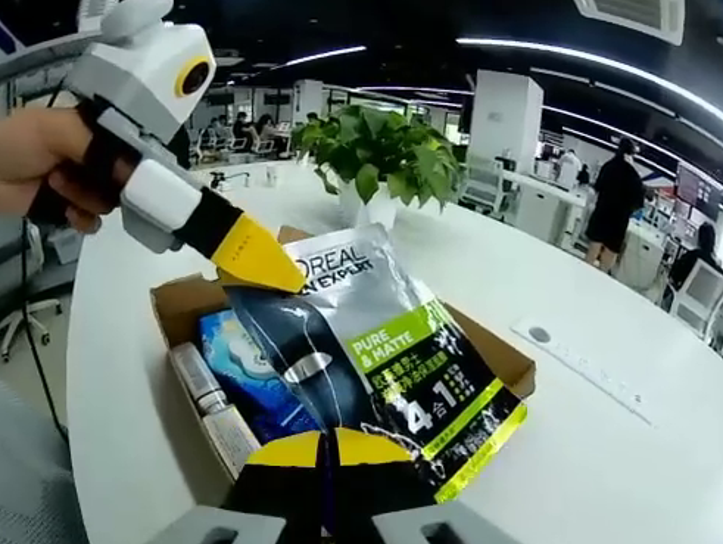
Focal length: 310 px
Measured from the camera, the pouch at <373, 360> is 14.3 centimeters away.
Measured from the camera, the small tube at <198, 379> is 24.6 centimeters away.
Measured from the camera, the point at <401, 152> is 59.8 centimeters away.
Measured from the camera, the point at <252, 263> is 13.4 centimeters away.
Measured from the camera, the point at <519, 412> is 15.5 centimeters away.
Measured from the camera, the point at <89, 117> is 9.0 centimeters away.
